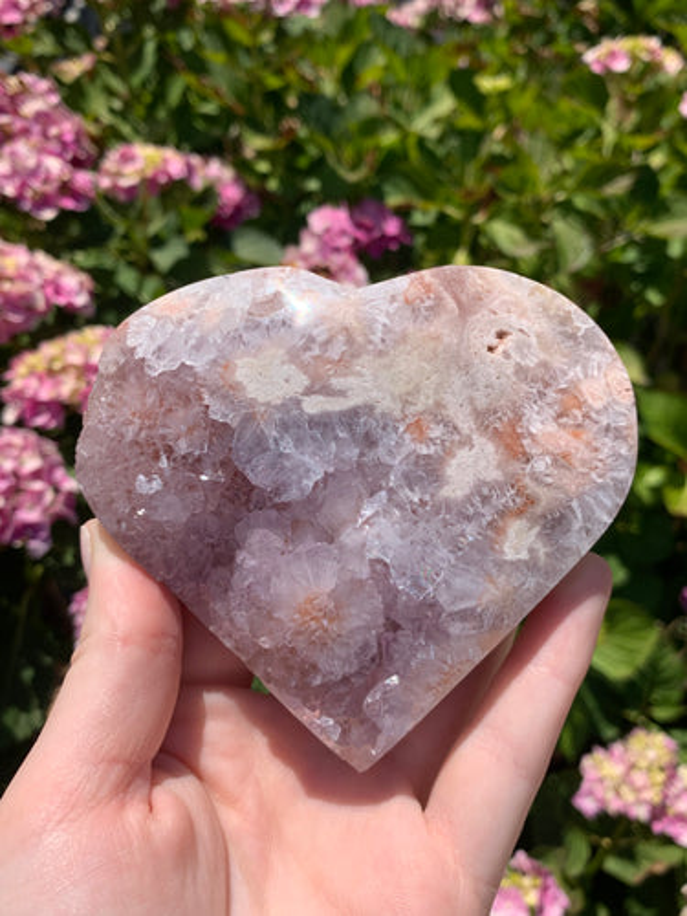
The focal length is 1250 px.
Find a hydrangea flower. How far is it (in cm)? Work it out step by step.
Pixel: (173, 169)
Edge pixels: (101, 162), (257, 198)
Size in pixels = sqrt((257 - 101)^2 + (198 - 162)^2) = 160 px
True size ≈ 13.5 cm
Distance from the camera = focal length * true size / size in pixels = 1250 * 13.5 / 160 = 105.5 cm
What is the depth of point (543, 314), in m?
0.772
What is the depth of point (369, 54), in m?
1.169
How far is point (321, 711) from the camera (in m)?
0.746
